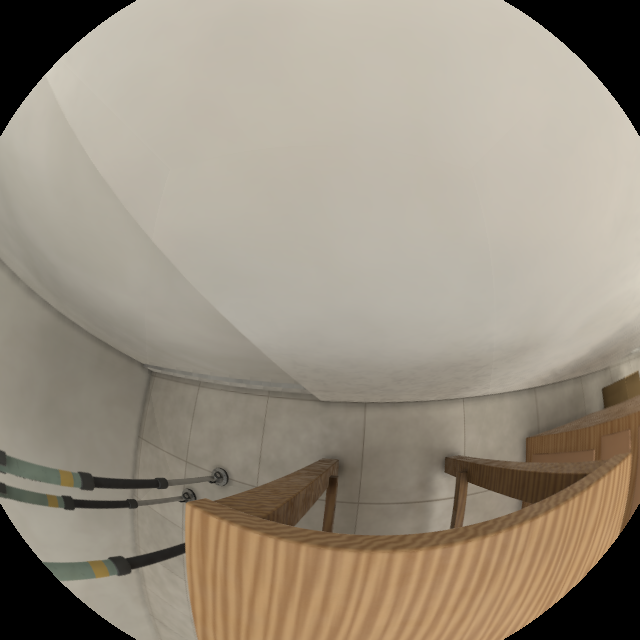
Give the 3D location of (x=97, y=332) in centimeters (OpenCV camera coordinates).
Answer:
(-111.1, 6.2, 71.0)

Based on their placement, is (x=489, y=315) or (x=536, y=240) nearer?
(x=536, y=240)

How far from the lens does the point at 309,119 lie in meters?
0.088

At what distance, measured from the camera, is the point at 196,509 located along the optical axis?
0.146m

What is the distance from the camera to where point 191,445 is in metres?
0.921

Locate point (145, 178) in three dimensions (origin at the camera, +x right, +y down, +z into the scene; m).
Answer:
(-0.137, -0.111, 0.111)

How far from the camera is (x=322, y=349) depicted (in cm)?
38.0

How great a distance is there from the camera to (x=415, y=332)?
29.6cm

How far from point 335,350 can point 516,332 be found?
32.1cm

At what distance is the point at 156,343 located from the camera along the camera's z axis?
2.166 feet

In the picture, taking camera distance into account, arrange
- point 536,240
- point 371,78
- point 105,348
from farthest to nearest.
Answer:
point 105,348, point 536,240, point 371,78

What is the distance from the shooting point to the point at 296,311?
0.902 ft

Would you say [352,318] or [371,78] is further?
[352,318]

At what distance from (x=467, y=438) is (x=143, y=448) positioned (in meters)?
1.809

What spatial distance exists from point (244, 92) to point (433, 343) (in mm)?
375

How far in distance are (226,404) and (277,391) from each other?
0.959ft

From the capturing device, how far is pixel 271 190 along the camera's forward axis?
133 mm

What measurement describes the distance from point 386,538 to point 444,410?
2.755 ft

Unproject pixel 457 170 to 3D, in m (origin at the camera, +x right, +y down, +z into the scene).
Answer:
(0.087, -0.095, 0.100)

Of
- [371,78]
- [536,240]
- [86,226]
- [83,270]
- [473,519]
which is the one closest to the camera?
[371,78]

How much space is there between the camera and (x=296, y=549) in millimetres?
119

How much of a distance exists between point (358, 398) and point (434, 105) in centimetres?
85.9

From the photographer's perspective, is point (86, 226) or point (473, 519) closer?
point (86, 226)
